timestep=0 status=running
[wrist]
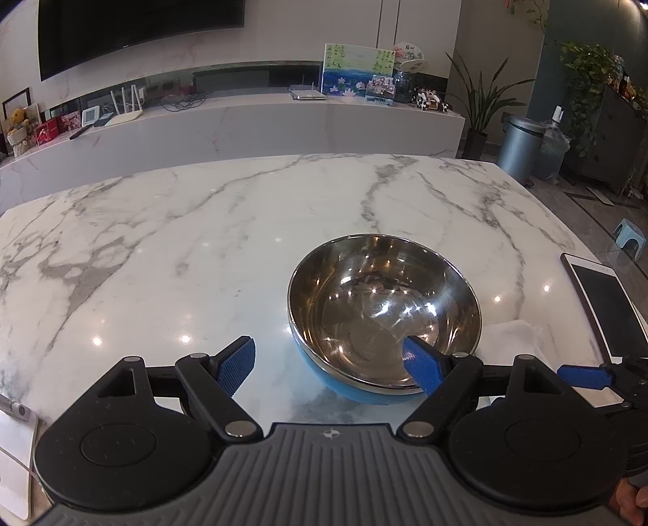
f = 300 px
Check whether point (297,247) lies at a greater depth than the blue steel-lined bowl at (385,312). yes
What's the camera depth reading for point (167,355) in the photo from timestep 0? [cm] 22 cm
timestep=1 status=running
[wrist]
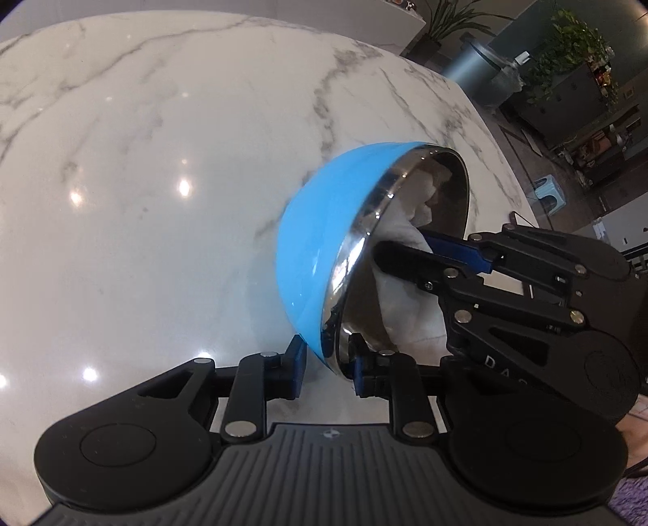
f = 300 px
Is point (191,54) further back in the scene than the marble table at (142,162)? yes
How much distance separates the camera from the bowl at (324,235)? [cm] 10 cm
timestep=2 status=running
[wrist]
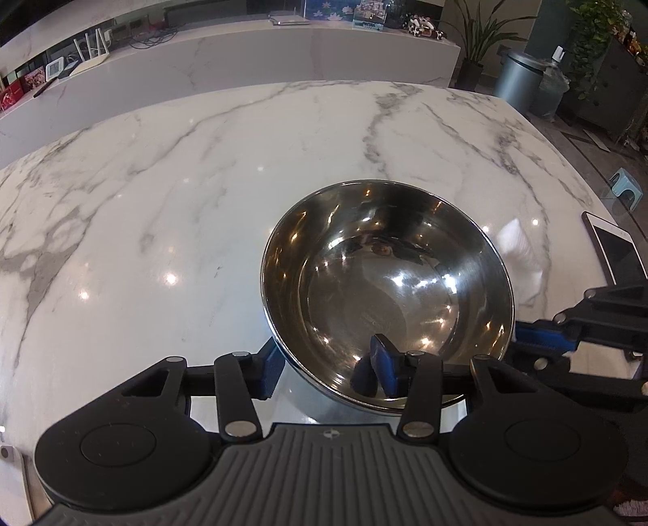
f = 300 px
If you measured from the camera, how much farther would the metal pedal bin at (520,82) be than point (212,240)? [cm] 97 cm
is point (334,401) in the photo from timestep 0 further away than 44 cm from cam no
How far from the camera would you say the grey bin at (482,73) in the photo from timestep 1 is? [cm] 130 cm
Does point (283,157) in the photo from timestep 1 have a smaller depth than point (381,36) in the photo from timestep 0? yes
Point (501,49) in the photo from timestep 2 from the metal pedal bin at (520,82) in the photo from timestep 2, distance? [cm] 38 cm
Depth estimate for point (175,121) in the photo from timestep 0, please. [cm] 115 cm
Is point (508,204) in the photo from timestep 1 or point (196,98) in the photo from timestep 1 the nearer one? point (196,98) in the photo from timestep 1
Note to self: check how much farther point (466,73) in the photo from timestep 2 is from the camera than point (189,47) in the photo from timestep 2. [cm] 43 cm
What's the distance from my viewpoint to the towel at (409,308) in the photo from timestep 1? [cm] 16 cm
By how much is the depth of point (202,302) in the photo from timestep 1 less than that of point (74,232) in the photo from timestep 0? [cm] 16 cm
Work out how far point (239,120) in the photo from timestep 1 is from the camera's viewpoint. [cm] 23 cm
